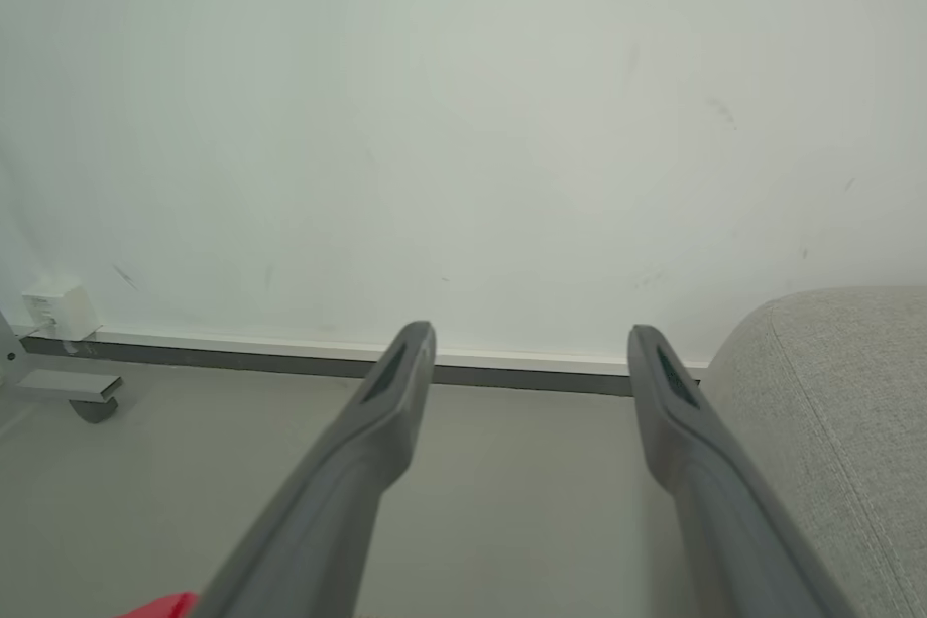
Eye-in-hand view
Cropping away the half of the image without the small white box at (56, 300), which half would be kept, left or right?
left
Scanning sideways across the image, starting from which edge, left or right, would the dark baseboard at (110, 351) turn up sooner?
left
